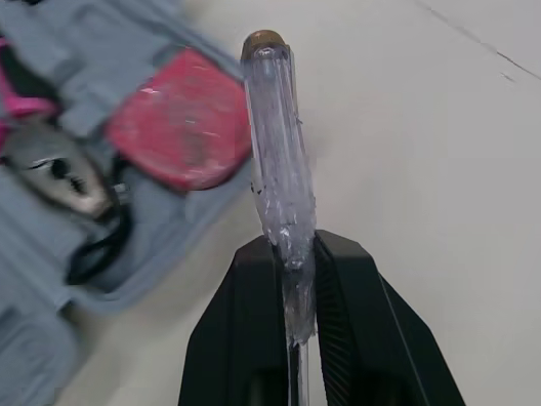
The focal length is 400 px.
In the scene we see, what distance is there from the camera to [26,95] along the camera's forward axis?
0.568 feet

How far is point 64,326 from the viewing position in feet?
0.475

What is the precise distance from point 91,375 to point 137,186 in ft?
0.256

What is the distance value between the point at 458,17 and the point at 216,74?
0.151m

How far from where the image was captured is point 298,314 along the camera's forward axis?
0.091 metres

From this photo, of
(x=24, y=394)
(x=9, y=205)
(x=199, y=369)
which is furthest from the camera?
(x=9, y=205)

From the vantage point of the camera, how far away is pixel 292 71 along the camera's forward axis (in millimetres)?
107

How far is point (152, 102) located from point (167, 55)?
0.094ft

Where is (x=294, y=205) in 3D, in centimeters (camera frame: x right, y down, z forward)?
(0.5, 0.1, 9.3)

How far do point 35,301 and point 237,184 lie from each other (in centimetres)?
9.0

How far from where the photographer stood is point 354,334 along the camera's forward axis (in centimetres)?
6.2

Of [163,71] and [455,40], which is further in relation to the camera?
[455,40]

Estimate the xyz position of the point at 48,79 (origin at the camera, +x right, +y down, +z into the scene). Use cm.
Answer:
(-10.3, -5.7, 18.3)

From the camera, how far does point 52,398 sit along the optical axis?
0.464 ft

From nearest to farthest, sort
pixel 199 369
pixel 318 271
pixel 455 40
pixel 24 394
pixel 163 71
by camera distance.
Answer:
pixel 199 369 < pixel 318 271 < pixel 24 394 < pixel 163 71 < pixel 455 40

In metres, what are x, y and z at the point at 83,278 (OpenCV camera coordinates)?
(-0.072, 0.029, 0.153)

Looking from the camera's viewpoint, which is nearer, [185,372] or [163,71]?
[185,372]

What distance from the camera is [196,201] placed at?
0.550 feet

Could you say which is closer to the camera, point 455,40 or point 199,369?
point 199,369

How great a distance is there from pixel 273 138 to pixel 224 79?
0.097 meters

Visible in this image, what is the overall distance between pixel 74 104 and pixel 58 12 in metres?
0.058

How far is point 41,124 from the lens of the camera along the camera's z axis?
0.172m

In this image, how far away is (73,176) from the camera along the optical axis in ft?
0.544
